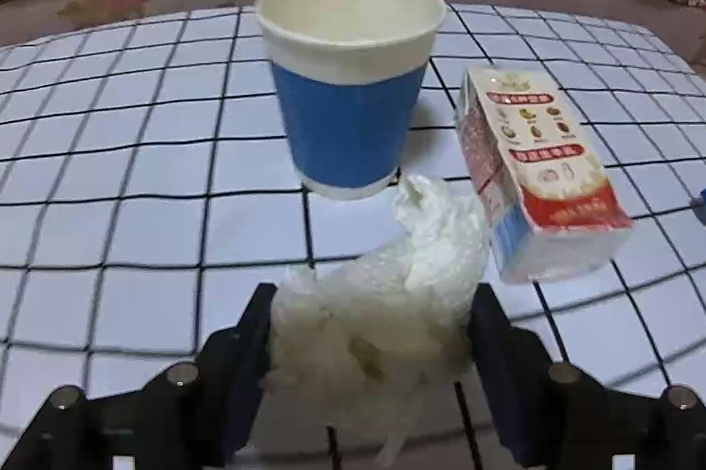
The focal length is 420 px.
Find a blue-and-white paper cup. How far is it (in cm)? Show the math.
Location: (332, 112)
Edge pixels: (269, 57), (414, 103)
Span in the image = √((414 − 269)² + (103 − 57)²) = 152 px
True span ≈ 5.7 cm
Distance = focal length × true span / span in the image = 420 × 5.7 / 152 = 15.8 cm
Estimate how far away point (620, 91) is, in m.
0.281
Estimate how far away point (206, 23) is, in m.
0.300
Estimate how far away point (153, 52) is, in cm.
26.9
